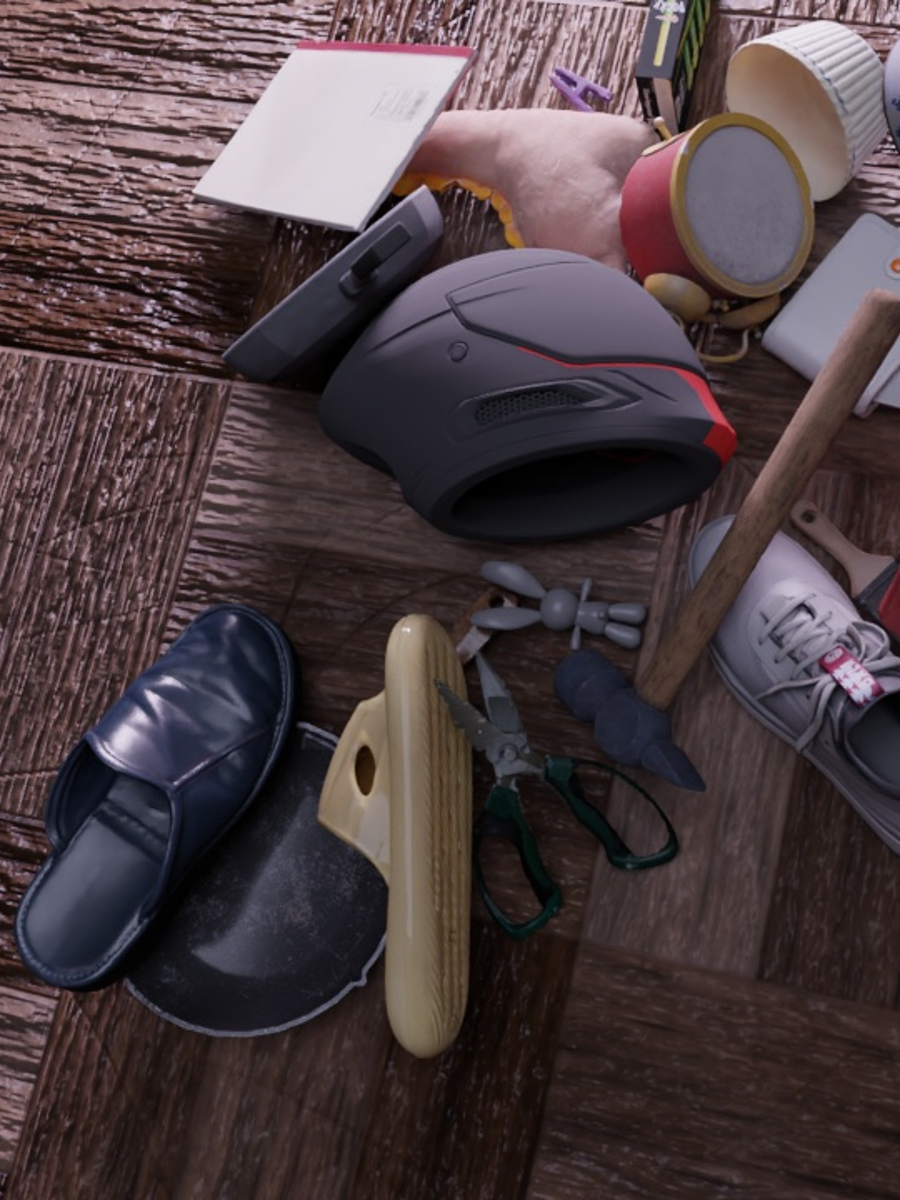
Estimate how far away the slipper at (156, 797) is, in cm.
95.0
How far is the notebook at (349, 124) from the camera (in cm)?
107.7
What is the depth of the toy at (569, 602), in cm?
99.6
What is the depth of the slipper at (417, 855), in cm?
92.1
